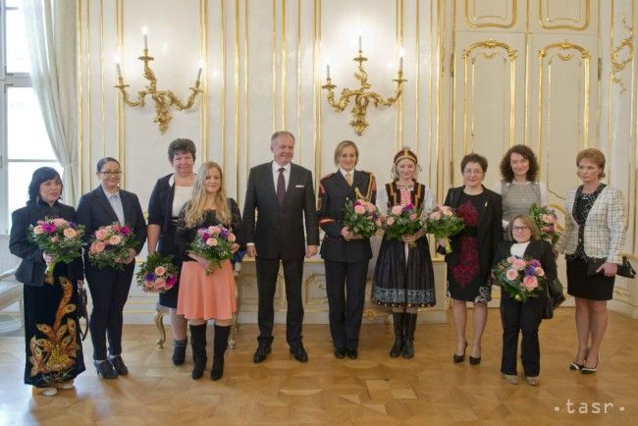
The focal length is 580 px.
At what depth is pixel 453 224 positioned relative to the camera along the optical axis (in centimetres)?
395

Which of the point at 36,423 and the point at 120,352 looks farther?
the point at 120,352

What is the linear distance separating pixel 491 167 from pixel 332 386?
333 cm

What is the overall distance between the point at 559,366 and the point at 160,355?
2963 mm

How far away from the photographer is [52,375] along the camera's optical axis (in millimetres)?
3611

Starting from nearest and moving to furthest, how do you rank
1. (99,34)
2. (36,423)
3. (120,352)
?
1. (36,423)
2. (120,352)
3. (99,34)

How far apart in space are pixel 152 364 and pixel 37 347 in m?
0.88

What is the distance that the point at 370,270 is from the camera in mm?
5145

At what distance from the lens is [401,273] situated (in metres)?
4.26

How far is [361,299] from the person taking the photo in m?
4.30

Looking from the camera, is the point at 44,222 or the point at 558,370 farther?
the point at 558,370

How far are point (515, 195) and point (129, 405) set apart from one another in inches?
115

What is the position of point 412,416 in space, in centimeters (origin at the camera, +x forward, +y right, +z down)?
(329, 54, 116)

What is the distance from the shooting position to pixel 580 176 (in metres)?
3.93

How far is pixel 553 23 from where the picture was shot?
604 cm

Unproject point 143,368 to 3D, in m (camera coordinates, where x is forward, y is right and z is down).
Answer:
(4.11, -1.25, 1.11)

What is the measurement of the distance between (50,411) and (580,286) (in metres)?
3.49

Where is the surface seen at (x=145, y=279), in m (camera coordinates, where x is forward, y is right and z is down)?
(3.79, -1.14, 0.44)

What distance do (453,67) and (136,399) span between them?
440cm

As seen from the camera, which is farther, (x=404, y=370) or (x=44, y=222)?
(x=404, y=370)

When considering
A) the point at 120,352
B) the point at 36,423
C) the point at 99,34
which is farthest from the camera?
the point at 99,34

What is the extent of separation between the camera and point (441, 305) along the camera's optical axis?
5.46m

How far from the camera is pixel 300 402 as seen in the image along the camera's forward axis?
3.50 m
